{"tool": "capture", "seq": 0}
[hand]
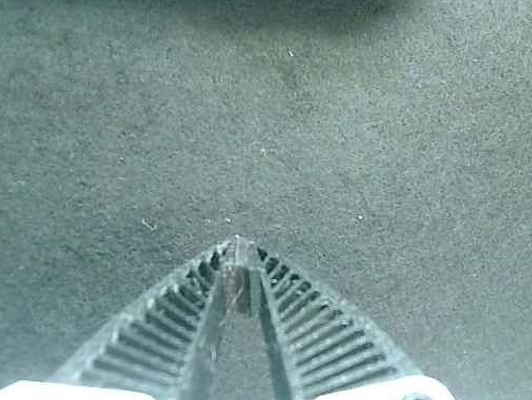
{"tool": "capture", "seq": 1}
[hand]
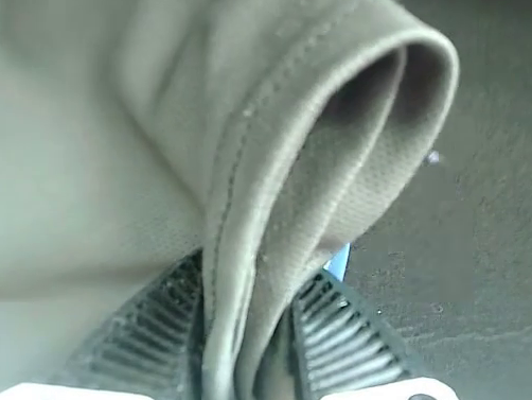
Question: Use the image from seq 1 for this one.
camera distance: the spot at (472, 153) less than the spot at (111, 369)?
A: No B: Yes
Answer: A

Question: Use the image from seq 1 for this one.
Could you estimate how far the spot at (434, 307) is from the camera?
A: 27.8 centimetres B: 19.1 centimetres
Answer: A

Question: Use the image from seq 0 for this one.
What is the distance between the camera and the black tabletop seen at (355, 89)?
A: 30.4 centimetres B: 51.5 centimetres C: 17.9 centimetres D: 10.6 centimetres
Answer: C

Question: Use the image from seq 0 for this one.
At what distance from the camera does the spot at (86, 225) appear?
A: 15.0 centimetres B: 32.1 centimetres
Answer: A

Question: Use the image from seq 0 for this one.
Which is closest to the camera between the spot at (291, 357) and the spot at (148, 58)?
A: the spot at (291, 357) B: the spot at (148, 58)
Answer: A

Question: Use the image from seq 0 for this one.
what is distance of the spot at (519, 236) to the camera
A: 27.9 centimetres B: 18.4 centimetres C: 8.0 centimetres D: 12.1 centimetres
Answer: B

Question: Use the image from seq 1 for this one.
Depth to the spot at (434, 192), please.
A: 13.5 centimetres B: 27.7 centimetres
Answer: B

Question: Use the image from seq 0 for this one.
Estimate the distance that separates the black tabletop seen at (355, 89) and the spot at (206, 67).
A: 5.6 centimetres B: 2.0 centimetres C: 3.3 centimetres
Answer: A

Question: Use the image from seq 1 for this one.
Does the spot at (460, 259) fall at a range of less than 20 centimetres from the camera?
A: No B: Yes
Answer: A

